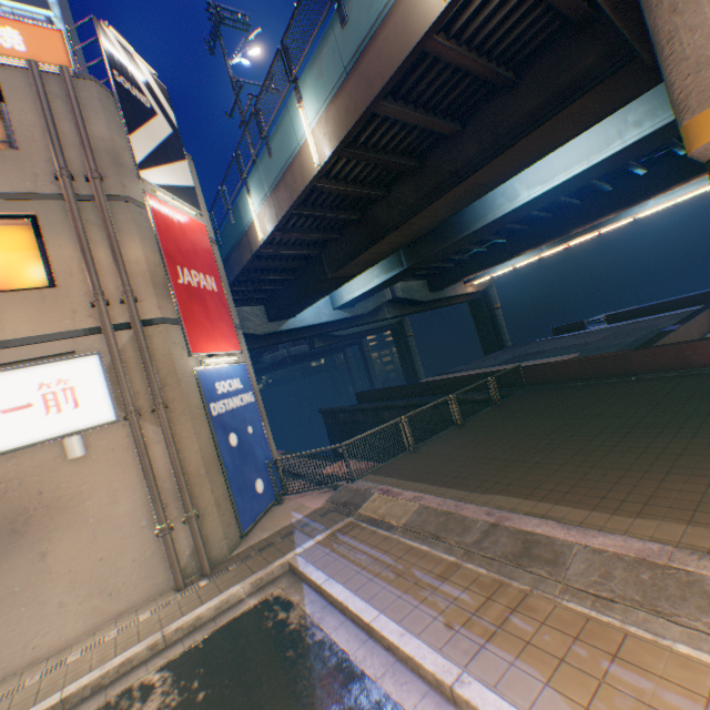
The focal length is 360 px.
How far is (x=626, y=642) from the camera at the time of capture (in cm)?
365

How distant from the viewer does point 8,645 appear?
617 centimetres

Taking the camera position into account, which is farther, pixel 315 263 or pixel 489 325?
pixel 489 325

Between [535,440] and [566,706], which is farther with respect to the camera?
[535,440]

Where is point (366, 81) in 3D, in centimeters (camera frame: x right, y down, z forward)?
(28, -647, 840)

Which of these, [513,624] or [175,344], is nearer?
[513,624]

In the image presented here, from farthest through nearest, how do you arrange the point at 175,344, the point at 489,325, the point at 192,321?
the point at 489,325, the point at 192,321, the point at 175,344

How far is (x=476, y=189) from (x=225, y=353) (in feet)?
31.8

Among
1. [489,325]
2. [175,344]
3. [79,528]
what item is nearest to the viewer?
[79,528]

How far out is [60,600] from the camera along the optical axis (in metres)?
6.62

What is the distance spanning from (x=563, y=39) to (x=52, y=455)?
1401 cm

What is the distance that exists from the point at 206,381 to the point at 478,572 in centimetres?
739

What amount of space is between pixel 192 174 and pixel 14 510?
1035 centimetres

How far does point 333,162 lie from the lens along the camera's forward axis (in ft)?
35.7

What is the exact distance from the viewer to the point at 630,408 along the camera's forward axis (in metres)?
9.70

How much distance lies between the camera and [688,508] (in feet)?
16.8

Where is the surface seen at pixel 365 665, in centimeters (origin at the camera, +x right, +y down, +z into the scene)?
(13, 396, 453)

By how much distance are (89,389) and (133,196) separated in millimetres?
4756

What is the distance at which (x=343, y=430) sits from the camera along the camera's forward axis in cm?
2986

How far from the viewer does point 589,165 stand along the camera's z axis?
1265 centimetres

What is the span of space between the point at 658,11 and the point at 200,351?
991 cm

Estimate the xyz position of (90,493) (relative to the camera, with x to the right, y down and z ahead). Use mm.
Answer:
(-5302, 2768, 7113)

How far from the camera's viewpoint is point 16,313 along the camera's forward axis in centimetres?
696
